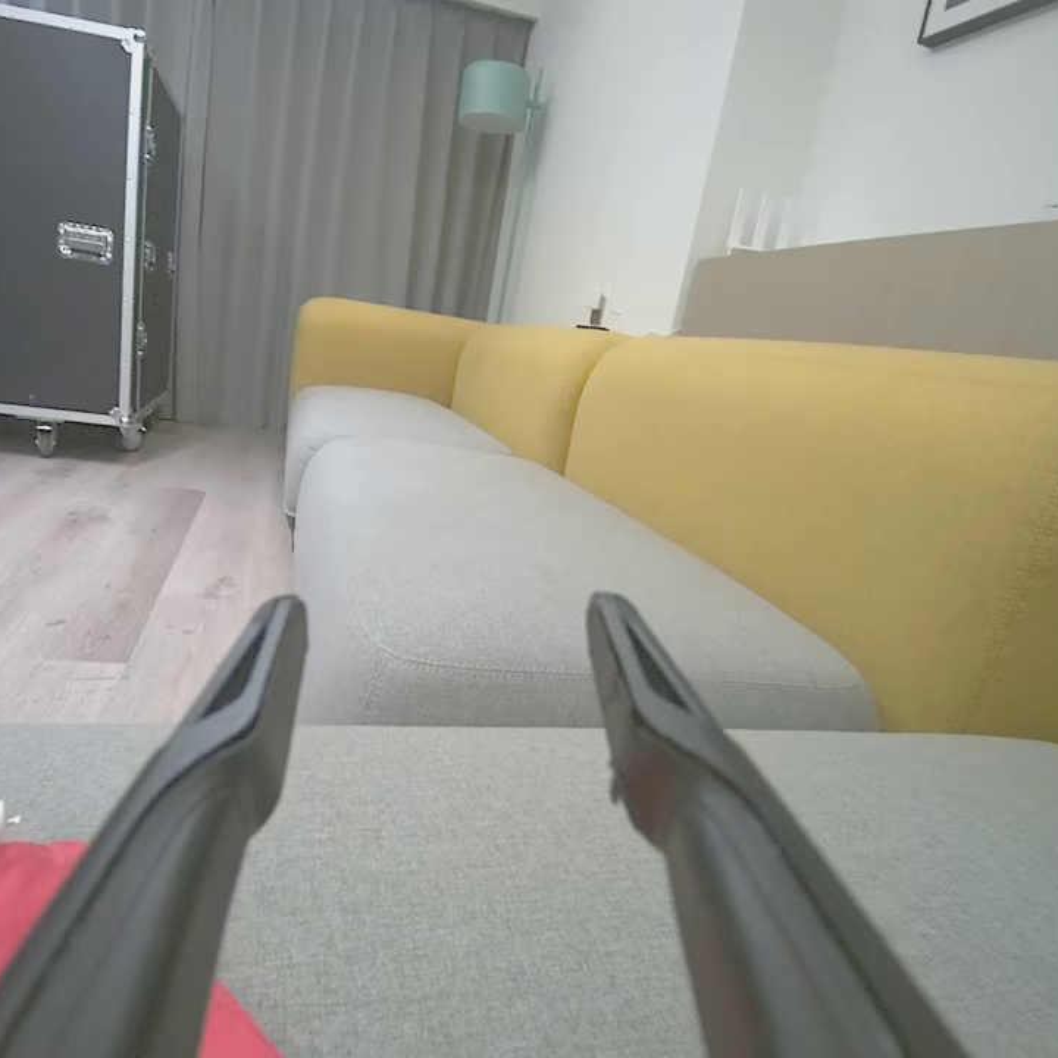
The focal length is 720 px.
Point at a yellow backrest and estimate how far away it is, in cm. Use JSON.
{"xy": [979, 509], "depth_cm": 69.8}
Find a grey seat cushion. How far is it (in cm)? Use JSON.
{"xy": [463, 548], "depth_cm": 82.8}
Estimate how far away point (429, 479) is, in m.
1.18
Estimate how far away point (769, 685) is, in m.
0.68
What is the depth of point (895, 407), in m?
0.82
